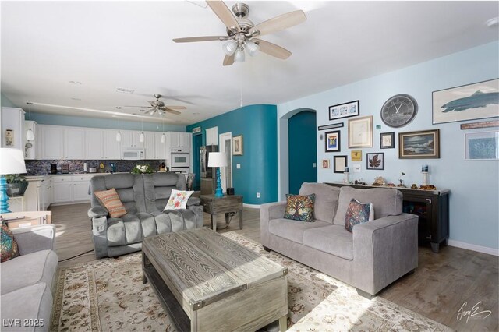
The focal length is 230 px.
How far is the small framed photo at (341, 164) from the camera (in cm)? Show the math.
Edges: (340, 155), (340, 173)
Actual size ≈ 35.6 cm
Apparent size = 173 − 155 = 18 px
Depth = focal length × actual size / apparent size = 230 × 35.6 / 18 = 454.9 cm
